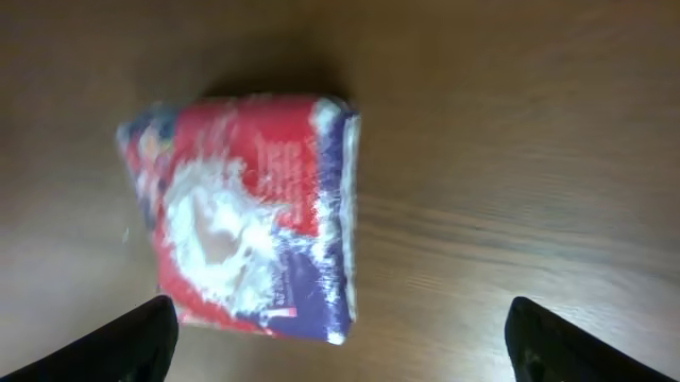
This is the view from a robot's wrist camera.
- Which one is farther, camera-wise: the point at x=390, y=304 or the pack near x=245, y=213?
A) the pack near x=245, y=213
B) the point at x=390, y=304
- B
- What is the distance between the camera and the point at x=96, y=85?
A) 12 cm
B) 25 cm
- B
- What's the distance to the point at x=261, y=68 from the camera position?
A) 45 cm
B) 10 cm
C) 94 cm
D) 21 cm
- D
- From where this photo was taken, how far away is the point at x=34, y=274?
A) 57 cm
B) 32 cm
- B
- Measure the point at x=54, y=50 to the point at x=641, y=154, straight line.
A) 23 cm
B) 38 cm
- B
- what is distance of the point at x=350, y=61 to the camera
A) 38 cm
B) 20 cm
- B
